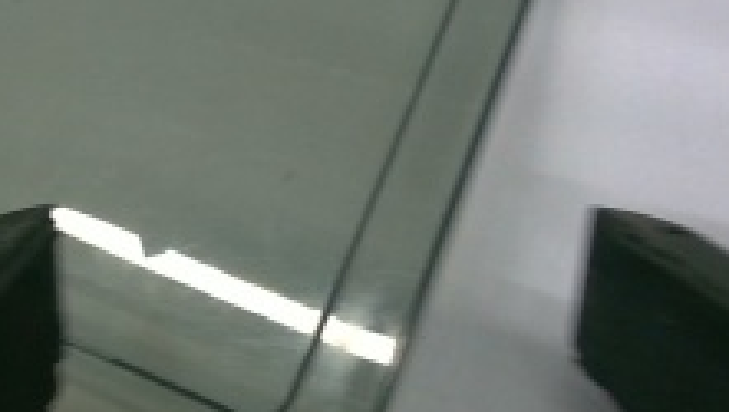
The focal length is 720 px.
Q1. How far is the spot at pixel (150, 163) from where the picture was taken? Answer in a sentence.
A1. The spot at pixel (150, 163) lies at roughly 135 millimeters from the camera.

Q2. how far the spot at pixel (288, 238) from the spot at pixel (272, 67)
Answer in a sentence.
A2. A string stretched from the spot at pixel (288, 238) to the spot at pixel (272, 67) would measure 36 millimeters.

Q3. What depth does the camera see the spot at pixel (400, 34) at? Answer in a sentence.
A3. The image puts the spot at pixel (400, 34) at a depth of 139 millimeters.

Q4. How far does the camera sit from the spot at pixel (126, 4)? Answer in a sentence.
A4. The distance from the camera to the spot at pixel (126, 4) is 149 millimeters.

